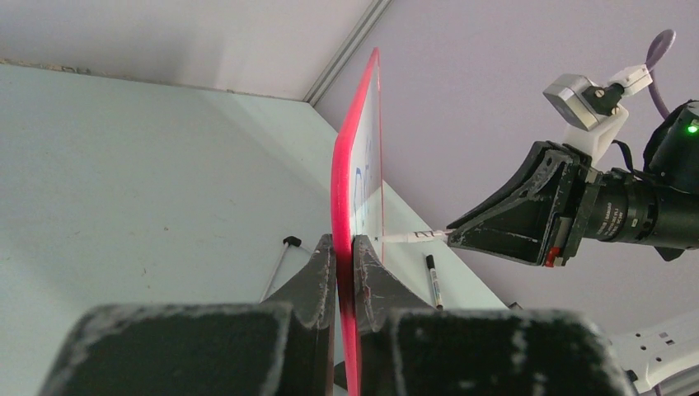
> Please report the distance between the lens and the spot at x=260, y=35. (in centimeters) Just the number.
65.0
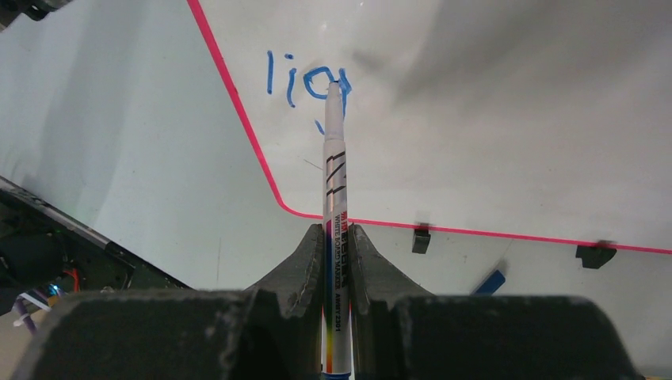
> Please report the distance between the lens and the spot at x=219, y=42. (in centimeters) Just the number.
17.4
